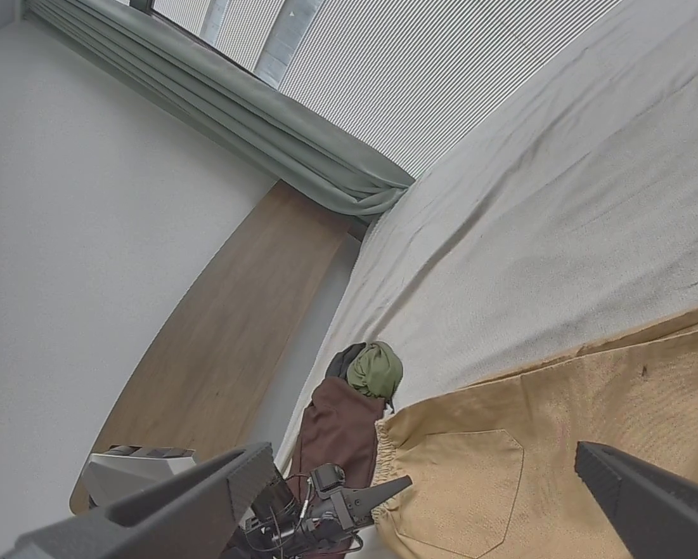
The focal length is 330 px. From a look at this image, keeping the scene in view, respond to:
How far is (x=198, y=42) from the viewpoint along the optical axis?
4.111ft

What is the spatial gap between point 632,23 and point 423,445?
3.176 feet

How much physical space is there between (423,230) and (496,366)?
22.59 inches

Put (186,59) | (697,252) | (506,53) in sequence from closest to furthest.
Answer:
1. (697,252)
2. (506,53)
3. (186,59)

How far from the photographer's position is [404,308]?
0.70 meters

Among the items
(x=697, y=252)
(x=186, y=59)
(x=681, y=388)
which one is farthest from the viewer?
(x=186, y=59)

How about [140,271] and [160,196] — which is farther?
[160,196]

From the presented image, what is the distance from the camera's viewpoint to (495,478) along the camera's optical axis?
9.84 inches

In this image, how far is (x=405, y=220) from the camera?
109.9cm

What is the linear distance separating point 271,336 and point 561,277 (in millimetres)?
987

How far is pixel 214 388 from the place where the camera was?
0.99 meters

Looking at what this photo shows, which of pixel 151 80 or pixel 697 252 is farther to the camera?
pixel 151 80

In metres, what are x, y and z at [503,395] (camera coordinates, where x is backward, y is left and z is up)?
(-0.272, -0.141, -0.110)

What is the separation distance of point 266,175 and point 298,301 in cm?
65.0

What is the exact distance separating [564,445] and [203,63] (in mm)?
1623

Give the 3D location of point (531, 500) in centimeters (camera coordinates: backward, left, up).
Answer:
(-20.5, -13.9, -18.1)

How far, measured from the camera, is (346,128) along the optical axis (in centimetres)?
137.0

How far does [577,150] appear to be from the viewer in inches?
16.68

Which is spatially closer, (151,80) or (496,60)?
(496,60)

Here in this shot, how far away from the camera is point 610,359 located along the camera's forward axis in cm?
20.0

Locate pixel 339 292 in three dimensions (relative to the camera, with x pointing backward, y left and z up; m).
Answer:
(-1.379, 0.041, -0.054)

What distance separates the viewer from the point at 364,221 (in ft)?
5.10

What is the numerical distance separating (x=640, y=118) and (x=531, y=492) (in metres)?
0.50
